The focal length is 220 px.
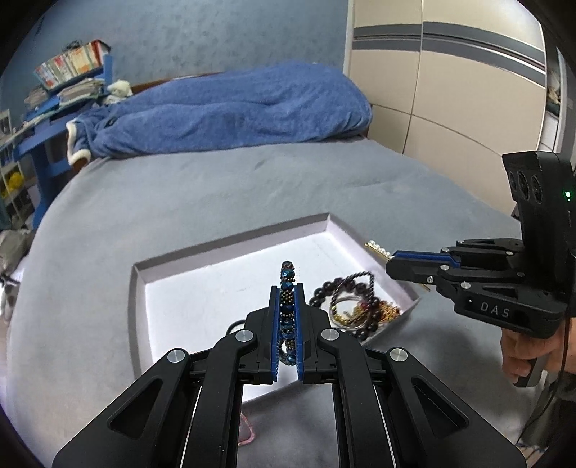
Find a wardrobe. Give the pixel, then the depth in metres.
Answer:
(450, 90), 0.824 metres

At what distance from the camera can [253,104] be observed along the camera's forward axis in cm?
83.6

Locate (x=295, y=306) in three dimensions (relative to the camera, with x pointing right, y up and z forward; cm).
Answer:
(0.3, -3.3, 10.3)

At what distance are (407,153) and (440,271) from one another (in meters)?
1.543

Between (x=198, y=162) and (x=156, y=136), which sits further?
(x=156, y=136)

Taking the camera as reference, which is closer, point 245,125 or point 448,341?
point 448,341

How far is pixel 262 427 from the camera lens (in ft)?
0.446

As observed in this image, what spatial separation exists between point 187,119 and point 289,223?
740mm

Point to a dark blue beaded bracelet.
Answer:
(288, 277)

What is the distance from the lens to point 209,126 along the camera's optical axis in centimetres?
75.7

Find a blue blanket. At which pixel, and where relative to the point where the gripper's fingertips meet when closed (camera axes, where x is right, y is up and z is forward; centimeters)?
(223,108), offset (-26.1, 56.2, 63.4)

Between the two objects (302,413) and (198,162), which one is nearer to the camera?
(302,413)

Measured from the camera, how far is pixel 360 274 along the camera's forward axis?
0.846 ft

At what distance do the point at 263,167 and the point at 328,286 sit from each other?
0.427 metres

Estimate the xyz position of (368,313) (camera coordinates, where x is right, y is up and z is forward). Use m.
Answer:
(0.089, -0.083, 0.224)

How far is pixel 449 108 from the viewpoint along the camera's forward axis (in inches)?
35.04

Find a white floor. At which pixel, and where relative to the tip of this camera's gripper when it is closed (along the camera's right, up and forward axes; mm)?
[222,291], offset (-78, -29, 121)

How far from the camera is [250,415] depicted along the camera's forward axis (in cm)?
14.4

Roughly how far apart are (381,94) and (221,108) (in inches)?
50.74

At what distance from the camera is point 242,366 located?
6.9cm

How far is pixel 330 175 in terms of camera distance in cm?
56.7
